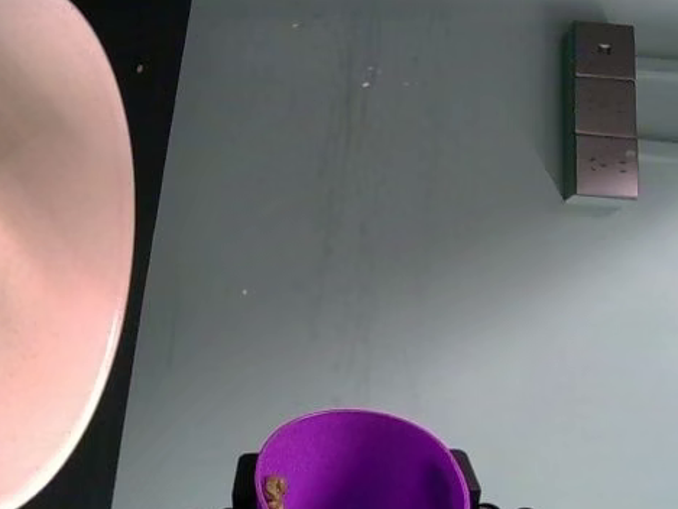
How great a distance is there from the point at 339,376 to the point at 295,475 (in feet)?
1.96

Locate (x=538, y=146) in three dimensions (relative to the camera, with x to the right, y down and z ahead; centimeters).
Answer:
(28.2, -15.3, 82.2)

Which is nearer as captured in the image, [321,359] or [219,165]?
[321,359]

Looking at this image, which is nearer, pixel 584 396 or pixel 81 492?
pixel 81 492

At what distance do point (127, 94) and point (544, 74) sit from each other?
0.66 m

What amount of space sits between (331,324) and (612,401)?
378 mm

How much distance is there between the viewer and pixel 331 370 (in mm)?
744

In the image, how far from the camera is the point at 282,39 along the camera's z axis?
842mm

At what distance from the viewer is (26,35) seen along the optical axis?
0.484 ft

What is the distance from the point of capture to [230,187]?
0.79 metres

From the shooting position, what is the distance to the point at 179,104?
0.81 m

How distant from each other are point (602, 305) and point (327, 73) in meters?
0.50

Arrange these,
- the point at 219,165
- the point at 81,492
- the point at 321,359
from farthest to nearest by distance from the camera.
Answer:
the point at 219,165
the point at 321,359
the point at 81,492

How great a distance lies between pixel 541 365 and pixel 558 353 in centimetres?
2.8

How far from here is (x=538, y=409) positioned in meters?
0.74

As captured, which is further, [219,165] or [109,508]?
[219,165]

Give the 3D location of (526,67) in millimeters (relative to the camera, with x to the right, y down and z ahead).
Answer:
(274, -274, 849)

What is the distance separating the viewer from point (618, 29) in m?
0.83

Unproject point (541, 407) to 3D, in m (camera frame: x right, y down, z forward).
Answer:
(0.262, 0.198, 0.745)

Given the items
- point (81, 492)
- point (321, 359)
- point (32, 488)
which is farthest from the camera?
point (321, 359)

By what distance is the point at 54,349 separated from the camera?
0.618 ft

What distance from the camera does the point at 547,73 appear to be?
2.781 feet

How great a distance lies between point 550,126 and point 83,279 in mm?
766
